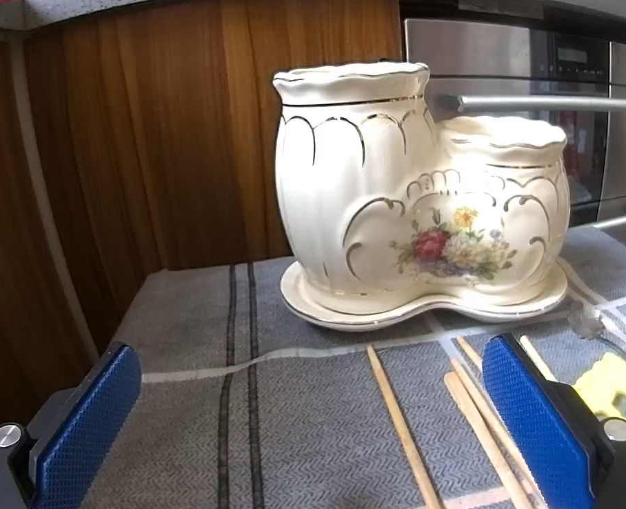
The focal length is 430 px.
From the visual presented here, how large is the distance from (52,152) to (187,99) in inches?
7.27

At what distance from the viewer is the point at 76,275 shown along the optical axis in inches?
20.20

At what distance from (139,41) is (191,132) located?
127 millimetres

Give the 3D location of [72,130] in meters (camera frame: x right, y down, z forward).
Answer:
(-0.290, -0.145, 0.436)

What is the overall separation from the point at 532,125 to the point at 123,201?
450 millimetres

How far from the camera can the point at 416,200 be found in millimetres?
207

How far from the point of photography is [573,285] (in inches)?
10.94

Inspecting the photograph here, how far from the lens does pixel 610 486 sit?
0.050 metres

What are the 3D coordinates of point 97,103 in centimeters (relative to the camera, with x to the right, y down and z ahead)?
(-25.4, -17.3, 43.0)

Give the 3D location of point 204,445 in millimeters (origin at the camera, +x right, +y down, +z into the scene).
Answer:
(-51, 92, 184)

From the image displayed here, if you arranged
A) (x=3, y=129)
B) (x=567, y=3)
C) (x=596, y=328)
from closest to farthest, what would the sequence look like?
1. (x=596, y=328)
2. (x=3, y=129)
3. (x=567, y=3)

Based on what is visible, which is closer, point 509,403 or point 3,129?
point 509,403

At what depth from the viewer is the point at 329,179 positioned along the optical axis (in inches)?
8.01

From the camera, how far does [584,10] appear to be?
0.483 m

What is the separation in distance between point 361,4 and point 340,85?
0.337 meters

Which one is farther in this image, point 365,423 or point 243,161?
point 243,161

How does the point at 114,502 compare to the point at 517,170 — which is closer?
the point at 114,502

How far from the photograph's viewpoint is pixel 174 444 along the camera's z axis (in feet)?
0.603

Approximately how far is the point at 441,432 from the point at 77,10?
1.646 feet

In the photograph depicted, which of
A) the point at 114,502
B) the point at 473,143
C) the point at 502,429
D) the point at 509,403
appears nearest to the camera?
the point at 509,403

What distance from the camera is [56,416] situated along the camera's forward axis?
0.072 metres

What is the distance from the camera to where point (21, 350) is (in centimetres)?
36.3

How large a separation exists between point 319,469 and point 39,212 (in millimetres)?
468
